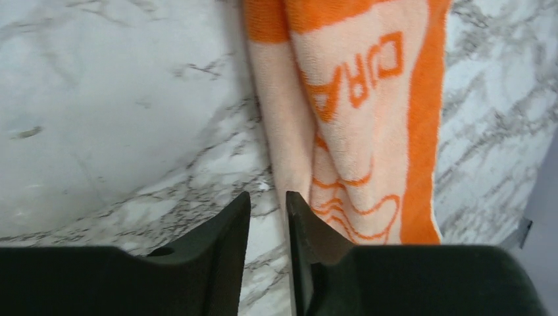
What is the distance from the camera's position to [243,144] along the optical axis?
178 mm

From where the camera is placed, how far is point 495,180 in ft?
1.53

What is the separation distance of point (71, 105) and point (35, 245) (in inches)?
2.79

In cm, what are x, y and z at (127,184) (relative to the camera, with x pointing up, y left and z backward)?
(-1.2, 8.1, -14.8)

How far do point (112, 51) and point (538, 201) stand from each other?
0.87m

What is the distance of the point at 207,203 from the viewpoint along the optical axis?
179mm

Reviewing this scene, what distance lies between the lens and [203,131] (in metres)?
0.16

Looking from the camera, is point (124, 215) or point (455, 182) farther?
point (455, 182)

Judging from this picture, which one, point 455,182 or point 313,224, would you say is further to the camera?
point 455,182

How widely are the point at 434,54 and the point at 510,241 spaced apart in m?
0.69

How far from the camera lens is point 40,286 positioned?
0.03m

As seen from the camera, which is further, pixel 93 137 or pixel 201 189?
pixel 201 189

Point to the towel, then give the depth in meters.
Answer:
(355, 99), 0.160 meters

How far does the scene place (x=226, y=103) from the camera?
16.2 cm

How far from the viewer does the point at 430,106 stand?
0.792ft

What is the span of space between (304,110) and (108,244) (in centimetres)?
13.1

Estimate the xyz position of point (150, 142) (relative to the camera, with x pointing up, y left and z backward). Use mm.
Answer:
(10, 68, -147)

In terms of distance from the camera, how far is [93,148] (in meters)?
0.13
